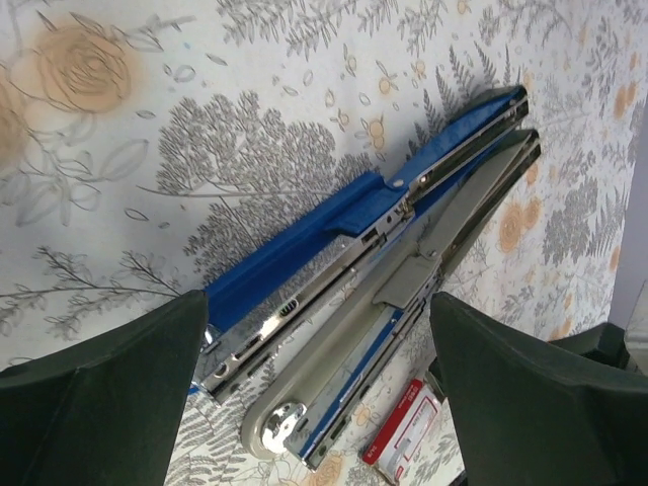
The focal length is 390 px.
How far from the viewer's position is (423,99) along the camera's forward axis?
0.242 metres

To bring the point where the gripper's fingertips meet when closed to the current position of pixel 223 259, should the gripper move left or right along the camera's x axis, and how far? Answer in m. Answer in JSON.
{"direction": "left", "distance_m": 0.042}

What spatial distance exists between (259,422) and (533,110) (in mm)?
327

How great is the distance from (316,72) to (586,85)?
1.169 ft

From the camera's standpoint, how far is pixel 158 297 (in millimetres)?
160

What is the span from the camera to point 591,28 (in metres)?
0.382

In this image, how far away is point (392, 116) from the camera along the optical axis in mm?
227

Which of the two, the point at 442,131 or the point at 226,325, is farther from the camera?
the point at 442,131

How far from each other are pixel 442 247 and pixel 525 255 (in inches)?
7.52

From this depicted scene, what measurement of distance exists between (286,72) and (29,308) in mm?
137

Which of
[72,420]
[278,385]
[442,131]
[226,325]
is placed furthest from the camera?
[442,131]

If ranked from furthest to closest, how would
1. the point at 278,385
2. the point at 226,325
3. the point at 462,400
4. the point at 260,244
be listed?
the point at 278,385 → the point at 260,244 → the point at 226,325 → the point at 462,400

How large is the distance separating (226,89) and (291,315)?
9.8cm

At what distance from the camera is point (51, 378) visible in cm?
7.0

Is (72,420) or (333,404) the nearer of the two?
(72,420)

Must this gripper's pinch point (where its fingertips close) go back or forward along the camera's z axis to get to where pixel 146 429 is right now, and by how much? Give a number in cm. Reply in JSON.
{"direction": "back", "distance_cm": 5.0}

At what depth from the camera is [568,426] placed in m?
0.066

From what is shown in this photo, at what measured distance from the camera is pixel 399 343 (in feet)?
0.734

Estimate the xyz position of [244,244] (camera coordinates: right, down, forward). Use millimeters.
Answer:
(-37, -2, 181)

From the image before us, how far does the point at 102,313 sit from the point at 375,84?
0.172 m

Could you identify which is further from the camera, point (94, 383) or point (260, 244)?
point (260, 244)

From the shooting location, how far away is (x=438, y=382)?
0.964 ft

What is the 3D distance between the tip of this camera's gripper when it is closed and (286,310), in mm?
23

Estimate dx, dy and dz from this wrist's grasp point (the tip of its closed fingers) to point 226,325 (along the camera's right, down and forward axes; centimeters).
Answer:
(-3.8, 1.4, 1.6)

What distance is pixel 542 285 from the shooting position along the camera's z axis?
0.424 metres

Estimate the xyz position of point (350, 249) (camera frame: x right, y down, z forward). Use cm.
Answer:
(1.2, 0.1, 18.6)

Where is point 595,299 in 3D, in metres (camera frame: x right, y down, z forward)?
(0.395, 0.074, 0.571)
